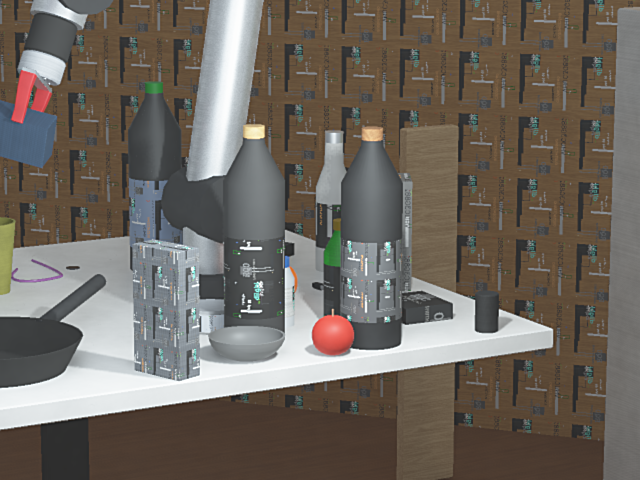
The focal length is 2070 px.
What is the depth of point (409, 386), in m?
5.069
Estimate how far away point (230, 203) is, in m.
2.918
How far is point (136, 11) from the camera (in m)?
5.721
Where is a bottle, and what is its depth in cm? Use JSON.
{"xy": [254, 236], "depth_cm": 291.3}
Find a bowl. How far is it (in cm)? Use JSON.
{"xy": [246, 342], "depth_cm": 292.6}
